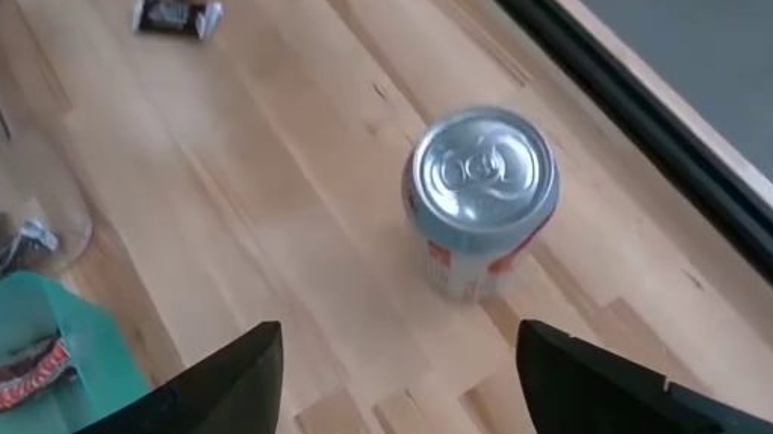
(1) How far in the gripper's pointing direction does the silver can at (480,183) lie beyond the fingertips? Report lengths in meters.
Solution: roughly 0.093 m
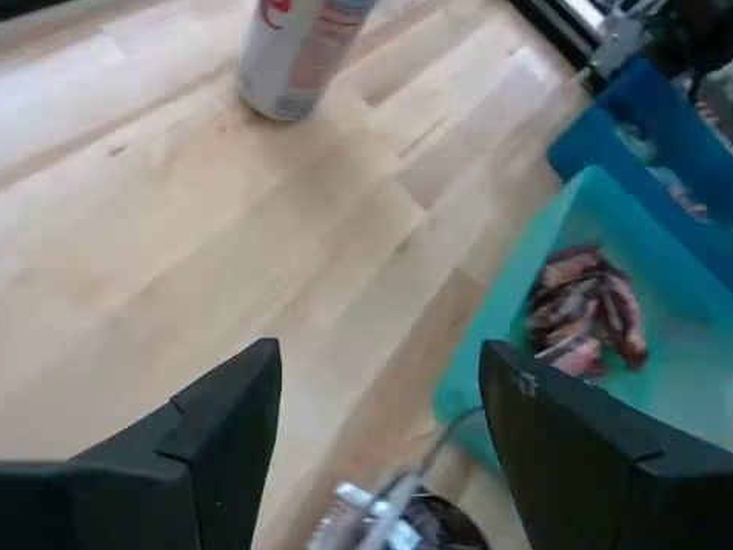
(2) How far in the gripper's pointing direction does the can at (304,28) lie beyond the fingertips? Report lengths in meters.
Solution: roughly 0.230 m
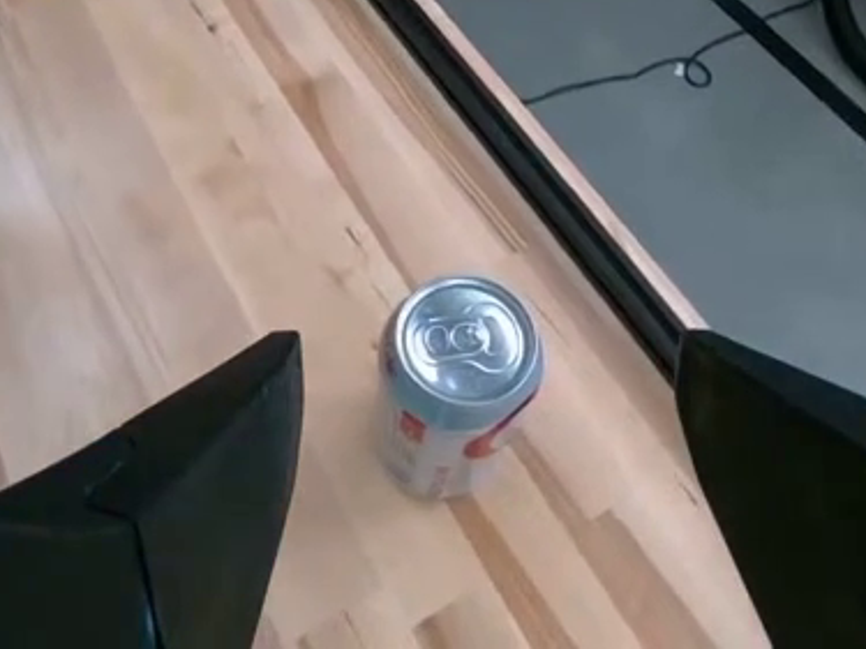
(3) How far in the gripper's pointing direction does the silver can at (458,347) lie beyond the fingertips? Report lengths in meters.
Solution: roughly 0.153 m
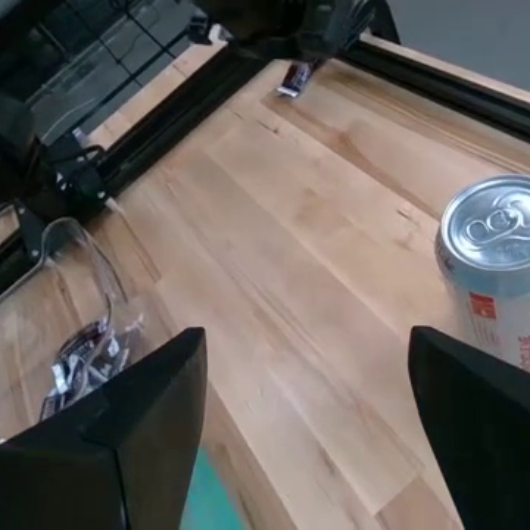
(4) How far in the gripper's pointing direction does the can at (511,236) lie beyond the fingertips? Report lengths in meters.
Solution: roughly 0.109 m
